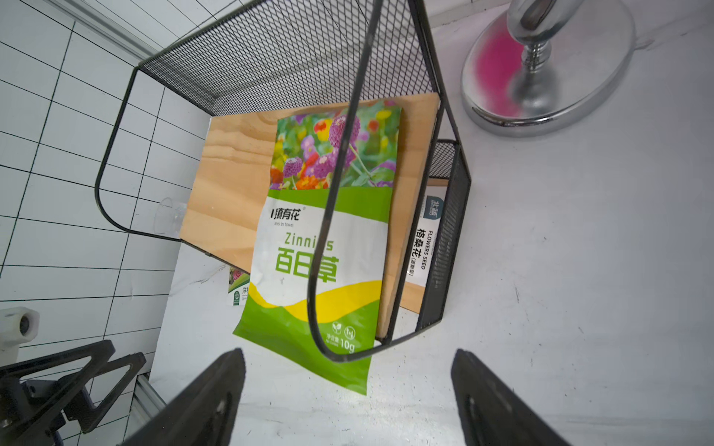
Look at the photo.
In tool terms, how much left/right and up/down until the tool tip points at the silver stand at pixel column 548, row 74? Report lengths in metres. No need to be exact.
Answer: Centering the claw on the silver stand at pixel column 548, row 74 means moving it 0.20 meters right and 0.10 meters up.
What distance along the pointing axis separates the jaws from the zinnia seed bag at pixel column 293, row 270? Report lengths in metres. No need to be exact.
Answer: In the gripper's forward direction, the gap from the tips to the zinnia seed bag at pixel column 293, row 270 measures 0.09 meters.
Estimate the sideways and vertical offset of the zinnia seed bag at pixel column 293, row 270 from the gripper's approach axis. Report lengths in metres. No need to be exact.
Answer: The sideways and vertical offset from the gripper's axis to the zinnia seed bag at pixel column 293, row 270 is 0.04 meters left and 0.02 meters down.
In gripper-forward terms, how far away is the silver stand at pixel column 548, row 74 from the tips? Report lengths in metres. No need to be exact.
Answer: The axial distance from the jaws to the silver stand at pixel column 548, row 74 is 0.23 meters.
